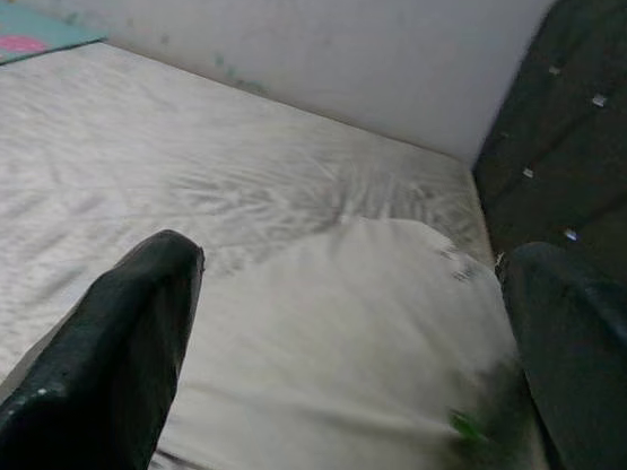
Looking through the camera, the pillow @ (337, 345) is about 16.9 inches away.
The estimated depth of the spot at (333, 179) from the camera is 43.0 inches.
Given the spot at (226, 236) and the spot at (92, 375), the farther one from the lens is the spot at (226, 236).
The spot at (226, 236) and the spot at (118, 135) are 15.7 inches apart.
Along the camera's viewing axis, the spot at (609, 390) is 2.7 inches out.
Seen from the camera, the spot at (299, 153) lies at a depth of 45.8 inches.
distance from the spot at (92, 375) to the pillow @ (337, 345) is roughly 15.1 inches
